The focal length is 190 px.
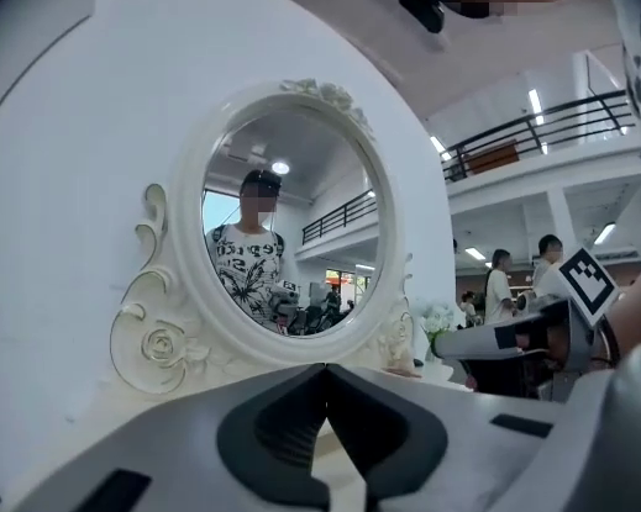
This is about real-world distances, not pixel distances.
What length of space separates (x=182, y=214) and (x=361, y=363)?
1.497 feet

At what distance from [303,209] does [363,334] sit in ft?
1.026

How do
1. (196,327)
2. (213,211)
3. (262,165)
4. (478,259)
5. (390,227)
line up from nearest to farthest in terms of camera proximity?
(196,327) < (213,211) < (262,165) < (390,227) < (478,259)

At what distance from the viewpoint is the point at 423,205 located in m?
0.701

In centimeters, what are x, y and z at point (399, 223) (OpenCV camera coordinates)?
(22.9, -9.6, 51.6)

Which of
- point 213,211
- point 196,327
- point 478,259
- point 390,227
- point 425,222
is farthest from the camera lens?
point 478,259

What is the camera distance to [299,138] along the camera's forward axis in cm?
42.9

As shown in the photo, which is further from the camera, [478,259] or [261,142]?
[478,259]

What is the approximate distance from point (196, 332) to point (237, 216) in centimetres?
20.4

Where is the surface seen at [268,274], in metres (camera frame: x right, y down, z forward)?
(-0.096, 0.034, 0.338)

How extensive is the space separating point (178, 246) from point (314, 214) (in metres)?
0.283

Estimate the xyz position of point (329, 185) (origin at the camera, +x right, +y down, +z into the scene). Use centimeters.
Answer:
(2.1, -18.1, 46.6)

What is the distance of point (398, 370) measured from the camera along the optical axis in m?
0.397

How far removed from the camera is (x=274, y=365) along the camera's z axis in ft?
0.906

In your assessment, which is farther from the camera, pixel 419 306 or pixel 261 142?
pixel 419 306

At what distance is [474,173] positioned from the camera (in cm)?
246.5

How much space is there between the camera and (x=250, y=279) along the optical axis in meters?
0.311

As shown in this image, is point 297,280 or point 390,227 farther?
point 390,227

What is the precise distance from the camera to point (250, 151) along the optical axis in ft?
1.157

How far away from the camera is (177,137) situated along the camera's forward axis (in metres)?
0.243

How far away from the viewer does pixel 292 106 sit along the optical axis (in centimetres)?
41.7

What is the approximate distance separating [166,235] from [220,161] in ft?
0.548

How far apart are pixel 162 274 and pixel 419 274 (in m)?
0.670
